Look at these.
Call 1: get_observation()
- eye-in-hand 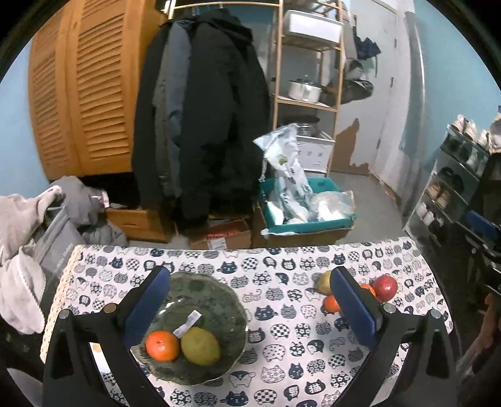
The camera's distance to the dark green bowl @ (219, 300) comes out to 37.7 cm.
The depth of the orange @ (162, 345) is 25.4 cm.
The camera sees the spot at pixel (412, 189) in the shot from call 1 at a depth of 115.3 cm.
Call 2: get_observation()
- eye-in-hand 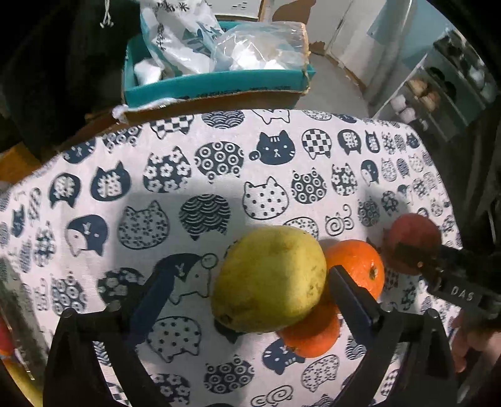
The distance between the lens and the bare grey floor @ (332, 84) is 96.9 cm.
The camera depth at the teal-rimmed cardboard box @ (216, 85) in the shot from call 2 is 24.9 cm.
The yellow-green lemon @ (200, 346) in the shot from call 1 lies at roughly 25.6 cm from the camera.
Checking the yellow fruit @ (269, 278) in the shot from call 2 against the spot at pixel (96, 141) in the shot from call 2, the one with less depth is the yellow fruit @ (269, 278) in the shot from call 2.
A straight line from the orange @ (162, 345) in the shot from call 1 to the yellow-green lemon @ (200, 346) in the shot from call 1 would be 7.5 cm long.
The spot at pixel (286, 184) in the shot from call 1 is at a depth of 64.5 cm.
